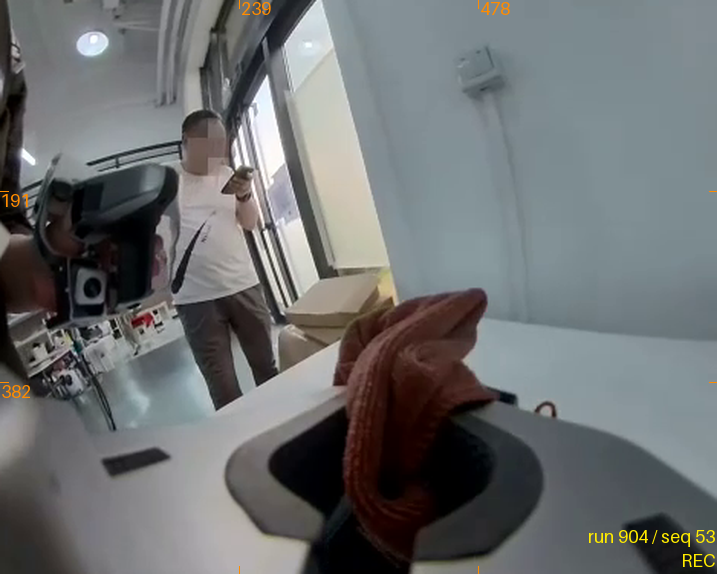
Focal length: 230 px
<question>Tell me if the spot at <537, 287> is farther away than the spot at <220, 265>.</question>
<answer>No</answer>
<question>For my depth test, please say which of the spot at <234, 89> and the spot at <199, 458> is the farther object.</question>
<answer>Given the spot at <234, 89> and the spot at <199, 458>, the farther one from the lens is the spot at <234, 89>.</answer>
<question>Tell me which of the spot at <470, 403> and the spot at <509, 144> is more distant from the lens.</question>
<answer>Of the spot at <470, 403> and the spot at <509, 144>, the more distant from the viewpoint is the spot at <509, 144>.</answer>
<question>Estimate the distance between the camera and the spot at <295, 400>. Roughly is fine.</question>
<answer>In camera coordinates, the spot at <295, 400> has a depth of 0.37 metres.</answer>
